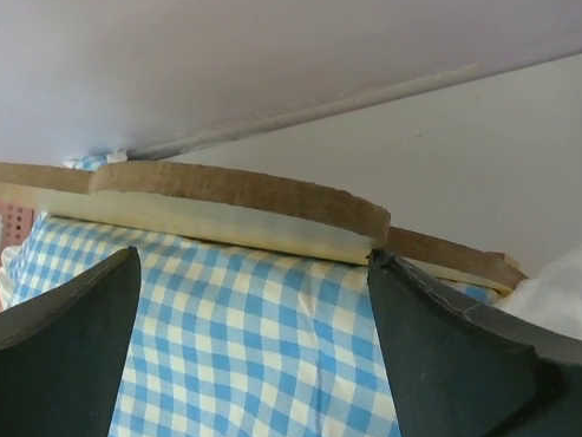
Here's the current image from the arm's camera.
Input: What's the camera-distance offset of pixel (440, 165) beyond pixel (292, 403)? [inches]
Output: 4.4 in
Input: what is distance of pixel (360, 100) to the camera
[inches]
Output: 15.7 in
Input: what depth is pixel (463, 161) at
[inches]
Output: 13.7 in
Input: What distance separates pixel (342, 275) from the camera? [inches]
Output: 9.7 in
